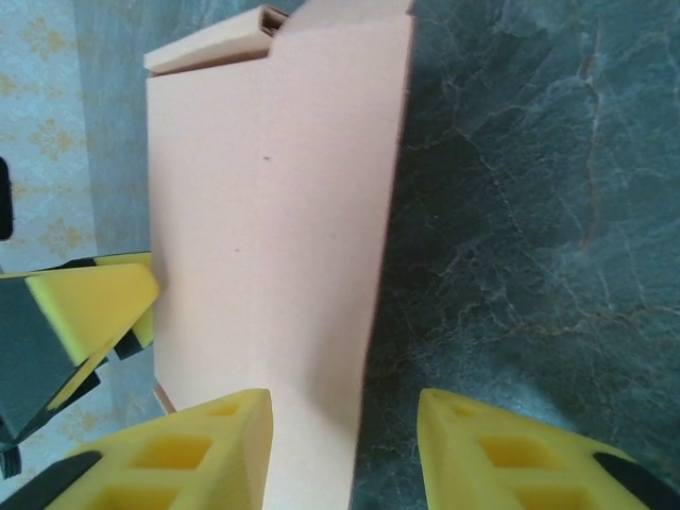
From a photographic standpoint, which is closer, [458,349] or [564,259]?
[564,259]

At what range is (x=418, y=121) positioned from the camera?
0.115 meters

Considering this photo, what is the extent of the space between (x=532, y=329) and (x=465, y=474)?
0.147ft

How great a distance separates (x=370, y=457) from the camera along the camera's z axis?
0.144 meters

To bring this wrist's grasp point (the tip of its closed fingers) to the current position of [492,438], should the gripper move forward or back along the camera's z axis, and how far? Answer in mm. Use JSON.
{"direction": "back", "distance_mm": 23}

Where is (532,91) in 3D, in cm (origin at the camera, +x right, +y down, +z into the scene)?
(4.1, -3.5, 9.0)

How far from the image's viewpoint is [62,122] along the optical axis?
59.7cm

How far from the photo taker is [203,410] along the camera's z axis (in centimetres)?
7.9

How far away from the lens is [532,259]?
0.093 meters

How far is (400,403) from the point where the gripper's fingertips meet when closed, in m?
0.042

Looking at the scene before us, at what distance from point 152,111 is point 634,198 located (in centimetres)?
16.6

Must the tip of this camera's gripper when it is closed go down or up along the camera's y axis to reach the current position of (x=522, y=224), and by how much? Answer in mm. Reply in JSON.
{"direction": "up", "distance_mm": 41}

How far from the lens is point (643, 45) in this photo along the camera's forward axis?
0.242 feet

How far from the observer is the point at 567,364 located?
0.089m

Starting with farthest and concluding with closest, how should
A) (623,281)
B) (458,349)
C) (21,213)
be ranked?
1. (21,213)
2. (458,349)
3. (623,281)

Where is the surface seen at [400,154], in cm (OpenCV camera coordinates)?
(1.6, -2.8, 12.2)

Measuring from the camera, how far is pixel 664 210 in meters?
0.074

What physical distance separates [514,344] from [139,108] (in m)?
0.344

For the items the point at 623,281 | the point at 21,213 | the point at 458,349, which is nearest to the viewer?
the point at 623,281

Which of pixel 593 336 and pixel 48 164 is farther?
pixel 48 164

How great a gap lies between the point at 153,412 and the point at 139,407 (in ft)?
0.210

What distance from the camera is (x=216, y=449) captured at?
0.065 metres

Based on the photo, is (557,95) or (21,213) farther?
(21,213)

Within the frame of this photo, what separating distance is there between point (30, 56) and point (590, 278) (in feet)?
2.444

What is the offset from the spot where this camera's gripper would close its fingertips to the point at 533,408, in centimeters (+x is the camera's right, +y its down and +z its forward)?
(4.4, 0.1, 0.2)

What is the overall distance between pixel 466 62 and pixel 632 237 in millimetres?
56

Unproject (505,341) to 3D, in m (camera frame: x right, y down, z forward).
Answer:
(0.039, 0.022, 0.100)
